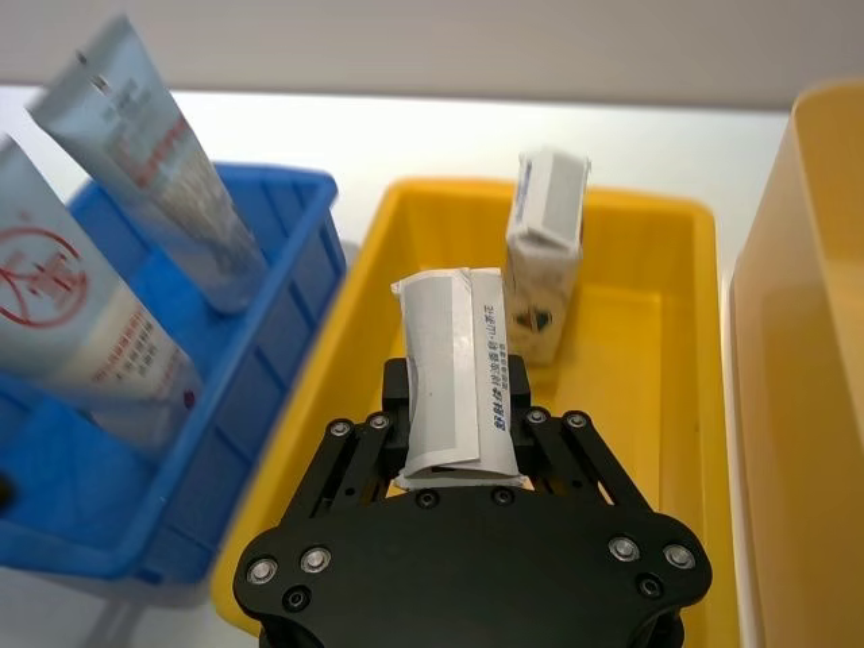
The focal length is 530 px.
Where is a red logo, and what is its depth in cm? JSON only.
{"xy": [43, 280], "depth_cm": 19.9}
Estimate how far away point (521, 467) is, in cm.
15.4
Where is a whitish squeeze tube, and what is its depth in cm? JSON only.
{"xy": [110, 108], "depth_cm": 23.7}
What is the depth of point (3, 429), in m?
0.316
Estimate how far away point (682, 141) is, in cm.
43.5
